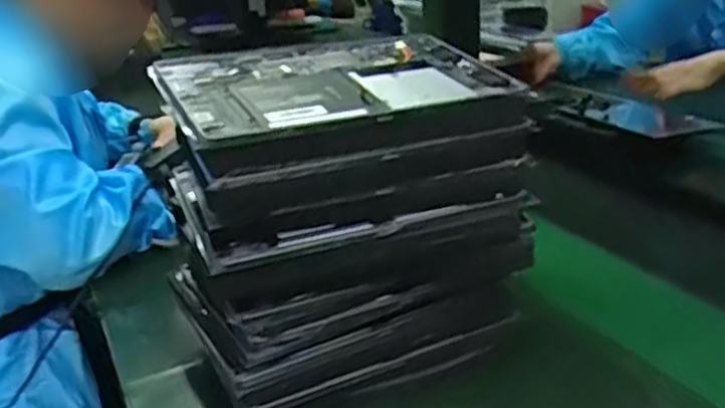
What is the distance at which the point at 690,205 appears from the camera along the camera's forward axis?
1.158 metres

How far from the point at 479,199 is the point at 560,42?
1.107 meters

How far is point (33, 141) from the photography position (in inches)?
30.97

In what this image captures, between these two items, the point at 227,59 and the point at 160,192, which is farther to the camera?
the point at 160,192

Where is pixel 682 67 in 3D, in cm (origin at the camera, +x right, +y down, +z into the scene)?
(53.0, -22.6, 120.4)

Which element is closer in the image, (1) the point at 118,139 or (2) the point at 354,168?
(2) the point at 354,168

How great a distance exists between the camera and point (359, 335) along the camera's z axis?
1.906 ft

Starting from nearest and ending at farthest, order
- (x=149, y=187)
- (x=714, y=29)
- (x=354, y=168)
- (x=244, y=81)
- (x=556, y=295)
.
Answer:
1. (x=354, y=168)
2. (x=244, y=81)
3. (x=556, y=295)
4. (x=149, y=187)
5. (x=714, y=29)

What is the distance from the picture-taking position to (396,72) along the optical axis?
1.953 feet

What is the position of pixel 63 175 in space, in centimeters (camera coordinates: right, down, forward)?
(-33.4, -3.2, 81.2)

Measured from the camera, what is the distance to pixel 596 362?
63.5 centimetres

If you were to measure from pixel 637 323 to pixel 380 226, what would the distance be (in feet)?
1.163

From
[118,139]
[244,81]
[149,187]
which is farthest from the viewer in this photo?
[118,139]

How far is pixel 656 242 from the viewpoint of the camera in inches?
46.54

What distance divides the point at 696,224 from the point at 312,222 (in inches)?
33.29

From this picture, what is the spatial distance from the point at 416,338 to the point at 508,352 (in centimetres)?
8.9

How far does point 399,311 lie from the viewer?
595 mm

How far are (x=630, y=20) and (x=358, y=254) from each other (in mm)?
1282

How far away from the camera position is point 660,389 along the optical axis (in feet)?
2.084

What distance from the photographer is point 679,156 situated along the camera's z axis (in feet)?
3.776

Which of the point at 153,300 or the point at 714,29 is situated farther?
the point at 714,29

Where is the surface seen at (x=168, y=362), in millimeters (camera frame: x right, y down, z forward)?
(-205, 167, 767)

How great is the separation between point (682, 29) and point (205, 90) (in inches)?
53.60
